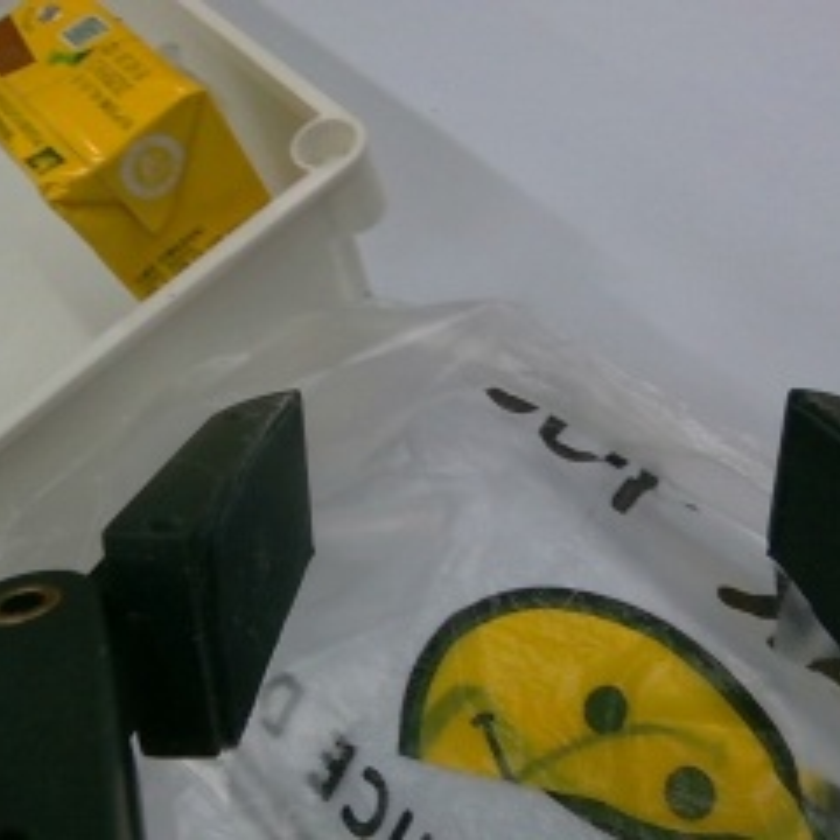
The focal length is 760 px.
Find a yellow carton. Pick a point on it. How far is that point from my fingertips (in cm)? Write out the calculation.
Where the fingertips would meet: pixel (559, 463), depth: about 11.2 cm
Yellow carton: pixel (110, 127), depth: about 15.7 cm
Ahead = object depth - fingertip depth = 15.7 - 11.2 = 4.5 cm
Right of the fingertips: about -8.9 cm
Down from the fingertips: about -6.7 cm
Distance = sqrt(ahead^2 + right^2 + down^2) = sqrt(4.5^2 + (-8.9)^2 + (-6.7)^2) = 12.0 cm
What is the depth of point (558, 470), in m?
0.225
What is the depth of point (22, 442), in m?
0.170
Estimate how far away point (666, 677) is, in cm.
19.6
